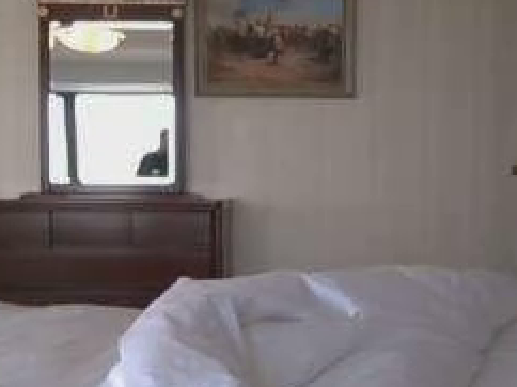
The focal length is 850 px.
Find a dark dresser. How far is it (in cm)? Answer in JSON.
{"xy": [41, 249], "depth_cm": 371.8}
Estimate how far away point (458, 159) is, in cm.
427.4
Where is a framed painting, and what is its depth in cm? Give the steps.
Location: (274, 35)
Endpoints: (196, 34), (352, 37)
Size in the image = sqrt((352 - 196)^2 + (37 - 34)^2) = 156 px
Actual size ≈ 76.9 cm
Depth = focal length * actual size / size in the image = 850 * 76.9 / 156 = 419.0 cm
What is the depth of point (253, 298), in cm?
106.3
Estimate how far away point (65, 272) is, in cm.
372.8
